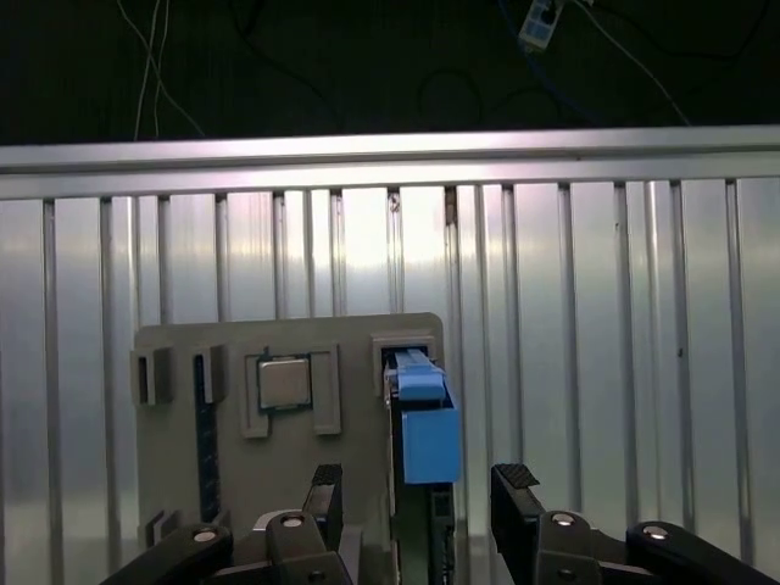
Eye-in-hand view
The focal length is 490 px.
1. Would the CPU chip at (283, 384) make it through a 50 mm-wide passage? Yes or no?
yes
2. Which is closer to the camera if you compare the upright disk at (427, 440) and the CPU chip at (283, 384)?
the upright disk
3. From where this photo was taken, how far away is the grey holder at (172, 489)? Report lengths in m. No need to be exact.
0.32 m
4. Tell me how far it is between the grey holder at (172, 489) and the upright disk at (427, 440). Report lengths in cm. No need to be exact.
23 cm
